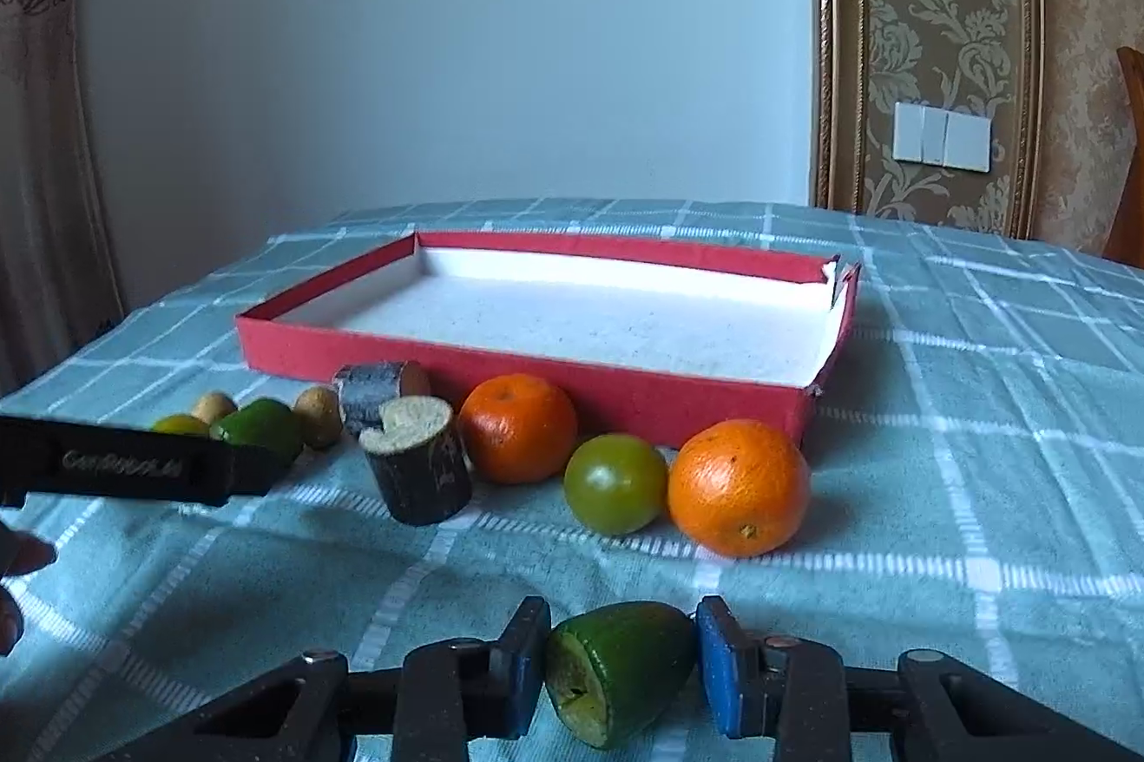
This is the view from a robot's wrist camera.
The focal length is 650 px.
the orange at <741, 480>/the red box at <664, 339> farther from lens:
red box
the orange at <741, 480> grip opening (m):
0.042
